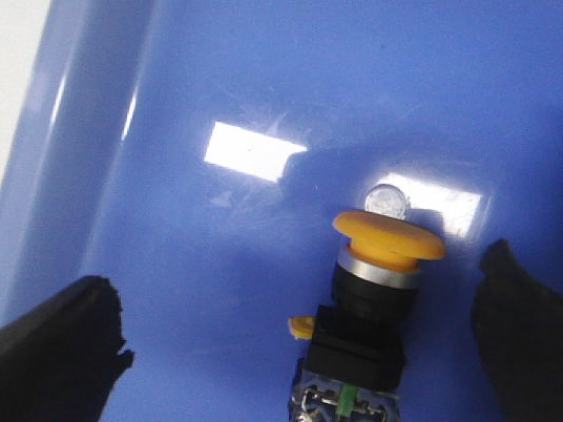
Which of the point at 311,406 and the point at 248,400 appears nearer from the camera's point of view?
the point at 311,406

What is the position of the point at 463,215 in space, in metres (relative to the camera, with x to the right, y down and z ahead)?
(0.068, 0.002, 0.192)

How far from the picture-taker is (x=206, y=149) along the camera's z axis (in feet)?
0.671

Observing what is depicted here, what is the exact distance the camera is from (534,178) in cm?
18.9

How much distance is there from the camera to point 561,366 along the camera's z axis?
0.078 meters

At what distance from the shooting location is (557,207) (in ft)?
0.617

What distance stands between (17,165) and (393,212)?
0.136m

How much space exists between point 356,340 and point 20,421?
0.117m

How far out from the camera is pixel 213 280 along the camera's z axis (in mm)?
207

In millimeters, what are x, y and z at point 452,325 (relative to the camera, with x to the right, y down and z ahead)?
(64, 43, 195)

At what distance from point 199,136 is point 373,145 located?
0.226 feet

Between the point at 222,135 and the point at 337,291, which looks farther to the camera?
the point at 222,135

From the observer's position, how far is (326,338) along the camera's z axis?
17.3cm

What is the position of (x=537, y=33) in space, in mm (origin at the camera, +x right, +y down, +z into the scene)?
(95, -66, 187)

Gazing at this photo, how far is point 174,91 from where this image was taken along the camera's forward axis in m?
0.205

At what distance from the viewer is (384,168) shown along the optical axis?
0.642 ft

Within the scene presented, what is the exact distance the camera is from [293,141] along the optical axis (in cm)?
20.0

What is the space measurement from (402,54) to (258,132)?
0.063 m

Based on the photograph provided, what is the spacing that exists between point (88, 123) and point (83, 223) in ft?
0.131

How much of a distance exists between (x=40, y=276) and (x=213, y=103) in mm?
92

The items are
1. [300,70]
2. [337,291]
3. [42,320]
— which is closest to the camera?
[42,320]

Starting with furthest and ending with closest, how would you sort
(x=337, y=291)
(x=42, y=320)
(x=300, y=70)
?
(x=300, y=70)
(x=337, y=291)
(x=42, y=320)
